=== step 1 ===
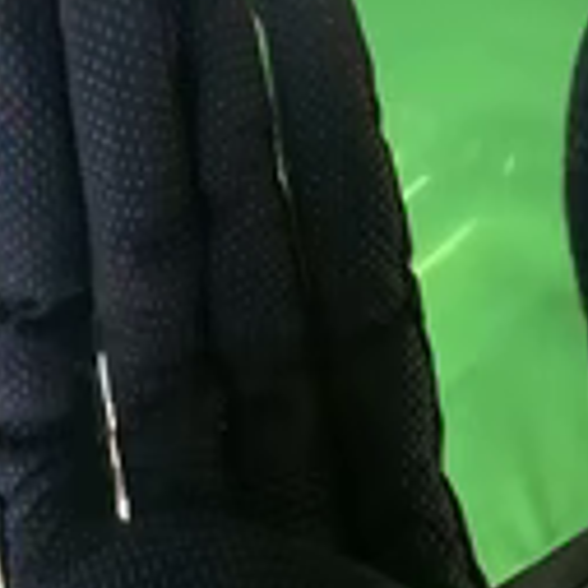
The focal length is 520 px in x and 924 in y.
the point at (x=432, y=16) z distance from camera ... 134 cm
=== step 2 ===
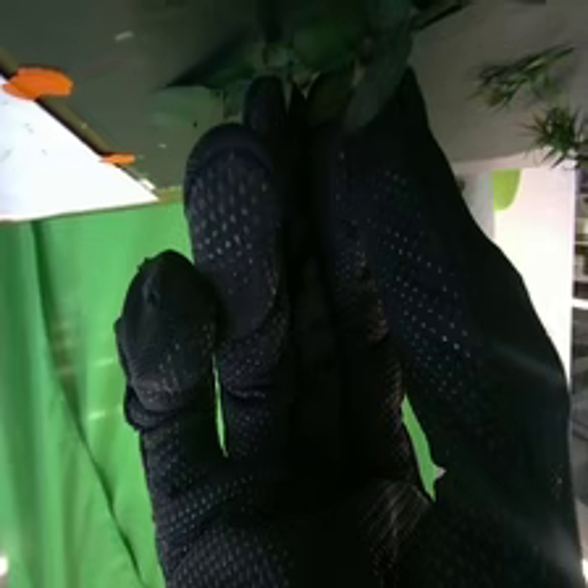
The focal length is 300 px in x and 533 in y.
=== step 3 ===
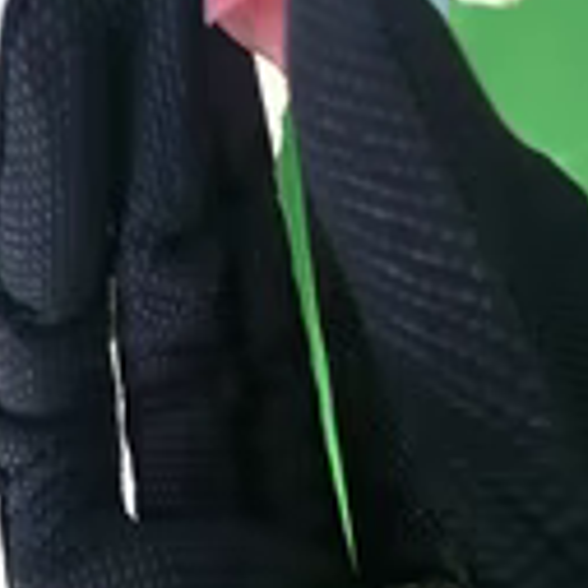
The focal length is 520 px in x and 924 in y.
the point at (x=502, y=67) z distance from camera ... 122 cm
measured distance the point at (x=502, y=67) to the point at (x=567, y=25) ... 14 cm
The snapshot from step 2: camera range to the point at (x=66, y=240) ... 113 cm
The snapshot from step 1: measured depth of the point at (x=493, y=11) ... 131 cm
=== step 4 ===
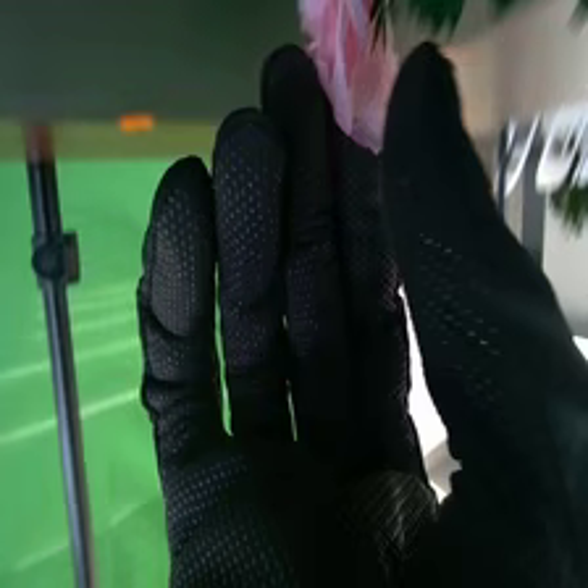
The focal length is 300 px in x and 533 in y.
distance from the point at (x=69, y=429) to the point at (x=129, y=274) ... 89 cm
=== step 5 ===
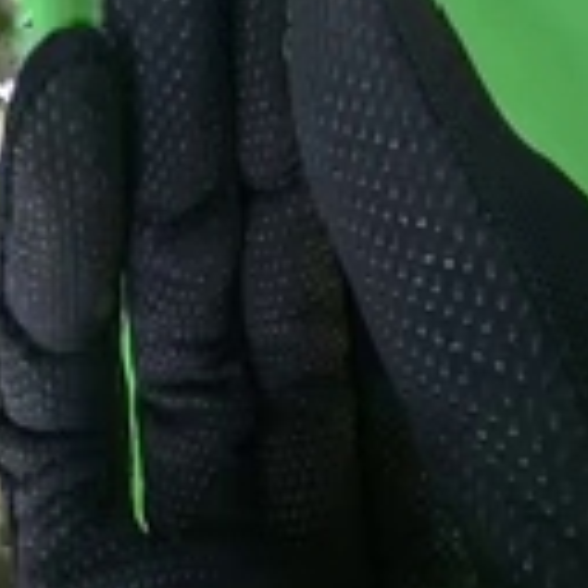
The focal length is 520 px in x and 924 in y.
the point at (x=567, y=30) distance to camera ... 111 cm
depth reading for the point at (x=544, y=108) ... 116 cm
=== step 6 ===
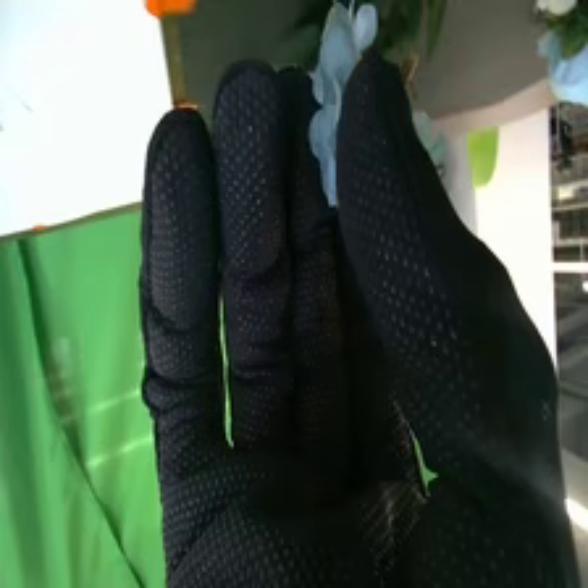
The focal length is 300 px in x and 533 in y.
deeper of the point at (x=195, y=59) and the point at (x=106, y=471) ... the point at (x=106, y=471)
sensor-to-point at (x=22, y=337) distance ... 107 cm
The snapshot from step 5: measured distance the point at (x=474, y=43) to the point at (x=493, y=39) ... 4 cm
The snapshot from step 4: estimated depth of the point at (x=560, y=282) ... 315 cm
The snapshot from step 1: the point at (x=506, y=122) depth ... 137 cm
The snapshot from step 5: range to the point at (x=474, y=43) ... 117 cm
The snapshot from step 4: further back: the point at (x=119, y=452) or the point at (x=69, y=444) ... the point at (x=119, y=452)
